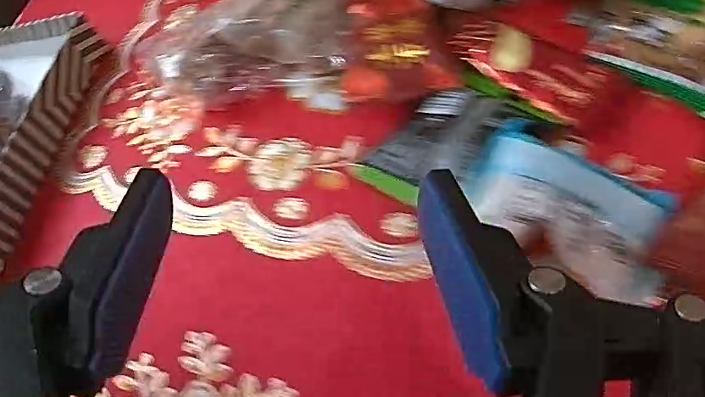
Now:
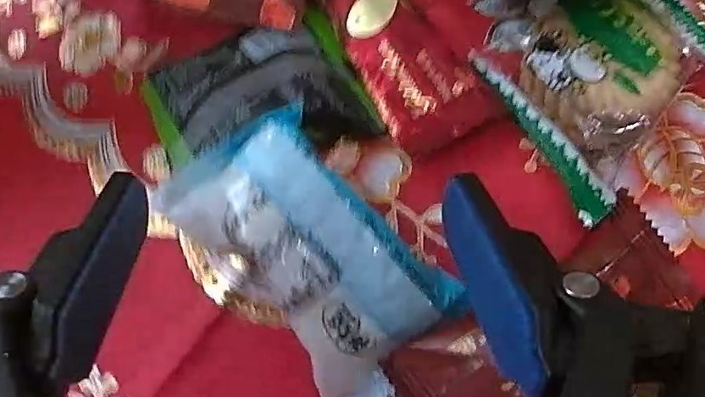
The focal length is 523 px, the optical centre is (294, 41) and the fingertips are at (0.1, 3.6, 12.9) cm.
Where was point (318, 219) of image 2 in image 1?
[570, 182]
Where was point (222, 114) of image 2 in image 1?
[452, 157]
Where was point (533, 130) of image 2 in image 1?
[654, 81]
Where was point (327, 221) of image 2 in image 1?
[576, 181]
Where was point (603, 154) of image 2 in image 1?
[703, 76]
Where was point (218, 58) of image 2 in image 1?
[419, 126]
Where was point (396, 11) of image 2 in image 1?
[531, 43]
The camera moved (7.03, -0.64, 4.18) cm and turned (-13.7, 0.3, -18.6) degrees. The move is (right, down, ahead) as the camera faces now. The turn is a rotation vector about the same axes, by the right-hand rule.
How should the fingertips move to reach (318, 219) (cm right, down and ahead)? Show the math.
In image 1: (570, 182)
Lens distortion: too large to triangulate
Estimated depth ≈ 11.8 cm
Right of the camera ≈ 0.6 cm
Down from the camera ≈ 4.2 cm
From the fingertips = (right, down, depth) − fingertips = (0.6, 4.2, 11.8) − (0.1, 3.6, 12.9) = (0.5, 0.6, -1.1) cm
Between the fingers? yes
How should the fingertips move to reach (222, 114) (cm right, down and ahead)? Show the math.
In image 1: (452, 157)
Lens distortion: small
With the camera's turn undone = (452, 157) rotated by (13.7, -0.3, 18.6) degrees = (420, 74)
Parallax in x = 420 − 222 = 198 px
Pixels from centre = 420 − 294 = 126 px
Depth = (focal length × move right − pixels from centre × move ahead) / parallax = (523 × 7.03 − 126 × 4.18) / 198 = (3676.69 − 526.68) / 198 = 3150.01 / 198 = 15.9 cm
Right of the camera = (x − centre x) × depth / focal length = (222 − 294) × 15.9 / 523 = -2.2 cm
Down from the camera = (y − centre y) × depth / focal length = (114 − 41) × 15.9 / 523 = 2.2 cm
From the fingertips = (right, down, depth) − fingertips = (-2.2, 2.2, 15.9) − (0.1, 3.6, 12.9) = (-2.3, -1.4, 3.0) cm
Between the fingers? no
